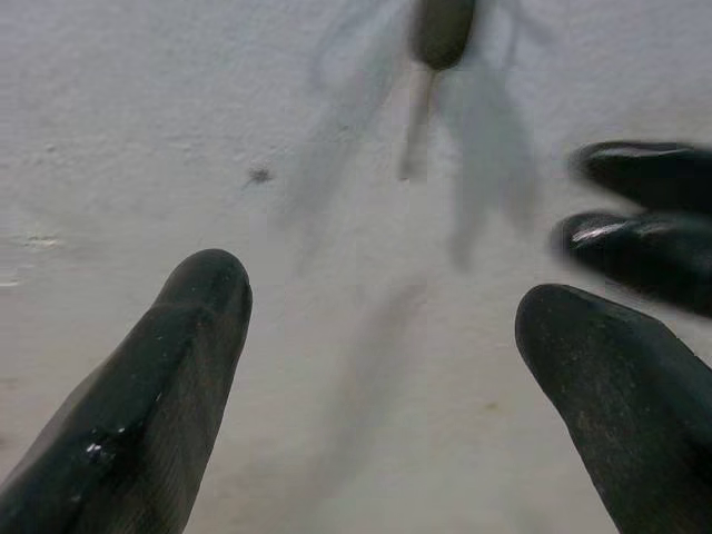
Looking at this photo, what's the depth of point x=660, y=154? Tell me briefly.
The range from the camera to point x=660, y=154 is 15.2 centimeters.
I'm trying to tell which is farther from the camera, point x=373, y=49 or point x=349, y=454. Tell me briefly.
Measured from the camera, the farther of point x=373, y=49 and point x=349, y=454 is point x=349, y=454.
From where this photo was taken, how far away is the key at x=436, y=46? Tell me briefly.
Relative to the camera, the key at x=436, y=46 sits at a depth of 17.6 centimeters.
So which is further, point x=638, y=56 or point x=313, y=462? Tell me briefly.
Between point x=638, y=56 and point x=313, y=462, the more distant from the lens is point x=313, y=462.
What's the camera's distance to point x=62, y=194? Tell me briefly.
The distance between the lens and point x=62, y=194 is 19.5 centimeters.
